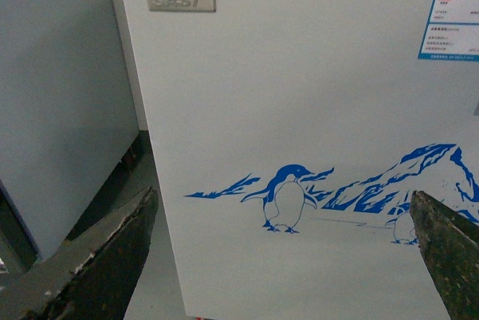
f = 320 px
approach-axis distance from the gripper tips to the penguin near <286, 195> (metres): 0.255
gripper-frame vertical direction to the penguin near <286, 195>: down
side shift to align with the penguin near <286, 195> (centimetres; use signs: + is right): 3.5
